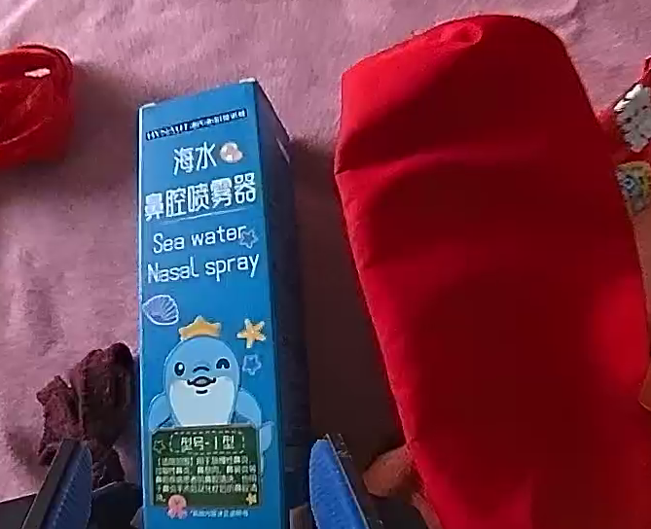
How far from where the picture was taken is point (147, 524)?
0.17m

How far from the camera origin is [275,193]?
0.20 meters

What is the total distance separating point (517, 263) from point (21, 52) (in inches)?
9.04

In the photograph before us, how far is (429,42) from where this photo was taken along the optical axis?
170 millimetres

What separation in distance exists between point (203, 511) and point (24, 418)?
120 millimetres

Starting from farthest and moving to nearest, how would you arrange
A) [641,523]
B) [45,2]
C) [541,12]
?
[45,2] > [541,12] > [641,523]

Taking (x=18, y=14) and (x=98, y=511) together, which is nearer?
(x=98, y=511)

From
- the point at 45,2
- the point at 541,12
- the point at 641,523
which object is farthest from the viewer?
the point at 45,2

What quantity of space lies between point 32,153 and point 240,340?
0.482 feet

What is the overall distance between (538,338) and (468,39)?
0.09 m

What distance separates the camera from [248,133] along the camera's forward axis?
0.19 meters

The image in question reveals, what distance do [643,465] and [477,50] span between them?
0.454 ft

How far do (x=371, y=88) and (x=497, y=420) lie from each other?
0.10m

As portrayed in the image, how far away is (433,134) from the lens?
173mm

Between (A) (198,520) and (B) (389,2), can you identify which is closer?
(A) (198,520)

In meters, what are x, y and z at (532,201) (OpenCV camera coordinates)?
(0.063, -0.019, 0.173)

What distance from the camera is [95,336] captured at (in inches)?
9.27

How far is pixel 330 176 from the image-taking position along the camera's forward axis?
23.5cm

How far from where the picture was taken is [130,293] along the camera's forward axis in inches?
9.35

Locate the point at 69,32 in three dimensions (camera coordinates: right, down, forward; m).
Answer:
(-0.132, -0.129, 0.285)

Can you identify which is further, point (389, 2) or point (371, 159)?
point (389, 2)

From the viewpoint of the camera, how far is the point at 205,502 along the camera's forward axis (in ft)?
0.54

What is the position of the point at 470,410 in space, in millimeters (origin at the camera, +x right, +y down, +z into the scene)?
(40, 38, 156)
